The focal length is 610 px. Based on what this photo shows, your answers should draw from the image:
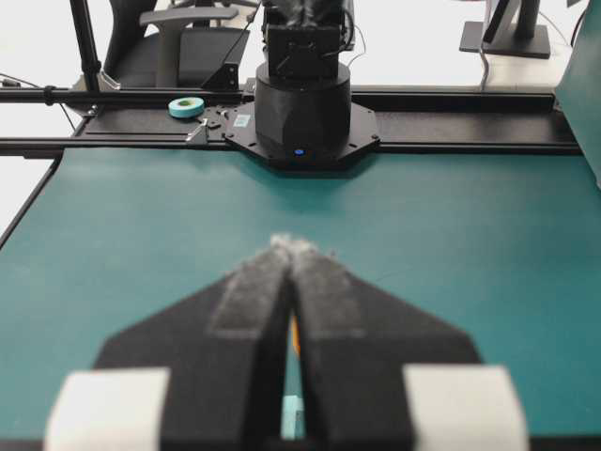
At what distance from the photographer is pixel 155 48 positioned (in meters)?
1.930

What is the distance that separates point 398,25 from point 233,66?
1.939 feet

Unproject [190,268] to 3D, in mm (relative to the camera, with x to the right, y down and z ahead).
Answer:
(-106, 34, 608)

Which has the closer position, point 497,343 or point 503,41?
point 497,343

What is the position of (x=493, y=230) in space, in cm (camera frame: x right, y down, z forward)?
(21.4, -0.4, 66.2)

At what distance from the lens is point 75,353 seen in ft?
1.666

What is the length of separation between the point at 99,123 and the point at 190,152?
180 millimetres

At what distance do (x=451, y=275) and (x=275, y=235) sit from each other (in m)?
0.189

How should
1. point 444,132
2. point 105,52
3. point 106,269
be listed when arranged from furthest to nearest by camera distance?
point 105,52
point 444,132
point 106,269

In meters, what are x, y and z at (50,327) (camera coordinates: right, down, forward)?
(-0.216, 0.082, 0.536)

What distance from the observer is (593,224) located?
26.41 inches

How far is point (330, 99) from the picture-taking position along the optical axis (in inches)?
29.04

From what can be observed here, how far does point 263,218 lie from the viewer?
0.688 metres

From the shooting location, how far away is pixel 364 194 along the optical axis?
73.5 cm

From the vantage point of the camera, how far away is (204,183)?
75.9 cm

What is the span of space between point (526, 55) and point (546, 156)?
0.438 meters

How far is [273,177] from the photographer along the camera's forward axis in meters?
0.772

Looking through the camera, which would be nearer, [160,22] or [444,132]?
[444,132]

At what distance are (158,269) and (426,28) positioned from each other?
100.1 cm

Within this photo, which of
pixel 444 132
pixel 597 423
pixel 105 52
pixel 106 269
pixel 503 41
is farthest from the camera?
pixel 105 52

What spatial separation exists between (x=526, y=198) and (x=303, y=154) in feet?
0.890

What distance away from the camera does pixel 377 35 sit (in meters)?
1.327
